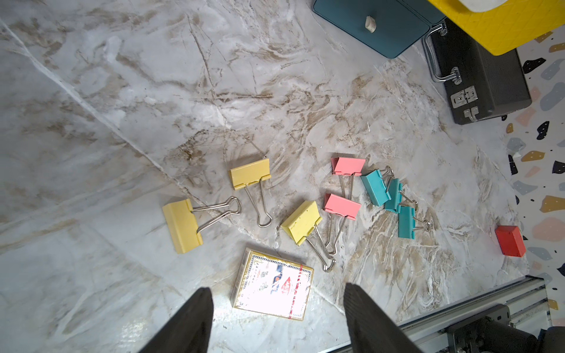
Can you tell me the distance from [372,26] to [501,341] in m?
0.559

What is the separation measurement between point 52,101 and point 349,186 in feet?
1.183

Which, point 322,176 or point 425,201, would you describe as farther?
point 425,201

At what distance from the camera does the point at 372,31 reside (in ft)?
1.067

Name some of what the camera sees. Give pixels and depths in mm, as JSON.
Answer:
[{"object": "printed card pack", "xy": [272, 286], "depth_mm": 230}]

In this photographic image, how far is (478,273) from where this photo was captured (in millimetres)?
413

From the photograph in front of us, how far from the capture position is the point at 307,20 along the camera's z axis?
320 mm

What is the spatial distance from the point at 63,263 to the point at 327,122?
342 mm

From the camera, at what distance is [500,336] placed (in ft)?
1.160

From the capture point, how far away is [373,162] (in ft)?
1.110

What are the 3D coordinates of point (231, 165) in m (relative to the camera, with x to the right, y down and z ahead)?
(-0.059, -0.021, 0.248)

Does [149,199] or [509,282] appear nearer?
[149,199]

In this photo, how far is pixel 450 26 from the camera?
1.345 ft

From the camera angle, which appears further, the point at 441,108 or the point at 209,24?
the point at 441,108

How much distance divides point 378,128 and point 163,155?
1.111 feet

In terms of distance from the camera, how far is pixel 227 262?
23.2 cm

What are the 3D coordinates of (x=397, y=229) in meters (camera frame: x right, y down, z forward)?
(0.205, 0.073, 0.341)

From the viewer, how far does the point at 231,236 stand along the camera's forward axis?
9.34 inches
